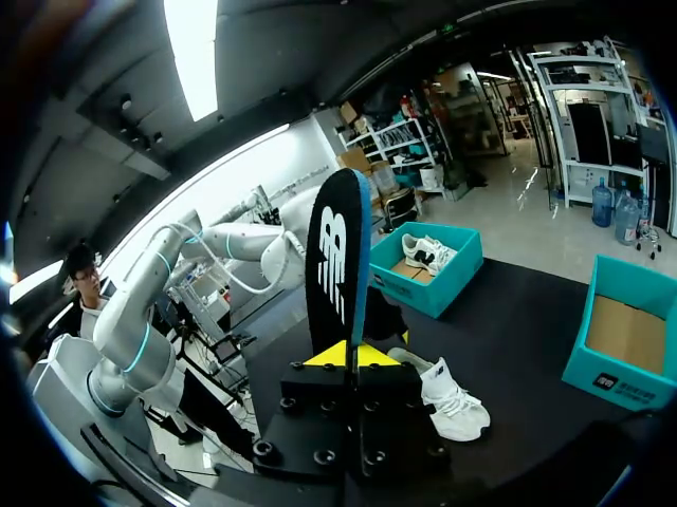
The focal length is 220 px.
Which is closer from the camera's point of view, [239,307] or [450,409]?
[450,409]

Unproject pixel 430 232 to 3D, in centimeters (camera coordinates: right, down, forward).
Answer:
(31.0, -11.0, 85.9)

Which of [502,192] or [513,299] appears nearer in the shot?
[513,299]

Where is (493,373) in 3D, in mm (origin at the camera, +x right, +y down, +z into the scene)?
(328, 266, 395)

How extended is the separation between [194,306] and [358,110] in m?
4.52

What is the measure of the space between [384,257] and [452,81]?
5250mm

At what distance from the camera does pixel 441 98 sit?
8.425 feet

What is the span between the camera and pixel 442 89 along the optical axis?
3.71m

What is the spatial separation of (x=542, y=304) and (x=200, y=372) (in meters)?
2.19

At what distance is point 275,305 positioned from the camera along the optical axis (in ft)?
4.25

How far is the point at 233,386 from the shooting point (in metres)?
1.63

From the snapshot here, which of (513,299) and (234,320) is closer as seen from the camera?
(513,299)

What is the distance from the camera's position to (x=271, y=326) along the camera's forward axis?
3.326 ft

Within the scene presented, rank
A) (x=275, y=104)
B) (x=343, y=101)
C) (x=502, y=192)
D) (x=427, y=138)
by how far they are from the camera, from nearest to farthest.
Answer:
(x=502, y=192) < (x=427, y=138) < (x=275, y=104) < (x=343, y=101)

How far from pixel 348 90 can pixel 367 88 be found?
0.42 m

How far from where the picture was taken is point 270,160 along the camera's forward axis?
13.557ft

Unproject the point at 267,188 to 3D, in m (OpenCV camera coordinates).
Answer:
(-1.792, -1.490, 4.208)

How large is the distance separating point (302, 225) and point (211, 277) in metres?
4.22

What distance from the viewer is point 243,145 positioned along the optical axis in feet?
12.41

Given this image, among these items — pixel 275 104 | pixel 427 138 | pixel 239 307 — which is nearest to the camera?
pixel 239 307

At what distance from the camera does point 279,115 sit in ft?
12.90

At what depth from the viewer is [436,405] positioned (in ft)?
1.14

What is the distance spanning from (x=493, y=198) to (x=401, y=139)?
1782 mm
